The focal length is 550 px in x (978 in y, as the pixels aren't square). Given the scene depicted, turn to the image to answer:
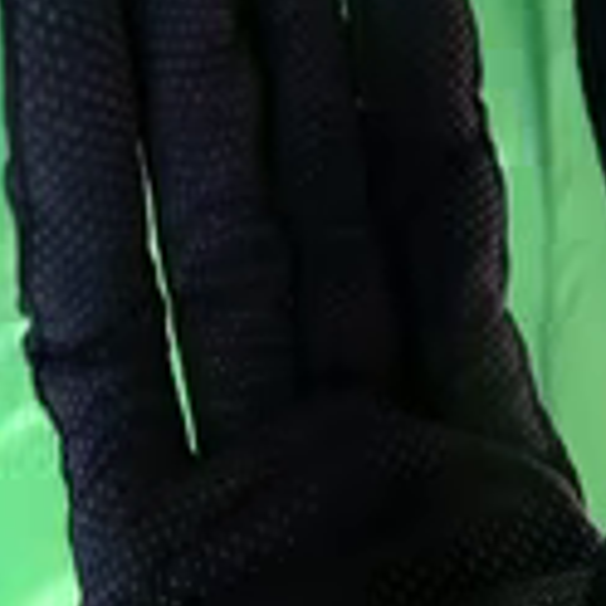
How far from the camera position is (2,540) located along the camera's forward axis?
0.780 metres

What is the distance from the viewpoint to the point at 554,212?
3.298 feet

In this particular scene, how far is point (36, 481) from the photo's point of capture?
2.592ft

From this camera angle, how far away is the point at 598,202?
102.4 centimetres

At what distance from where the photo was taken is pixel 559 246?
102.1cm

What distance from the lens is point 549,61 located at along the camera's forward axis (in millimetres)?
943
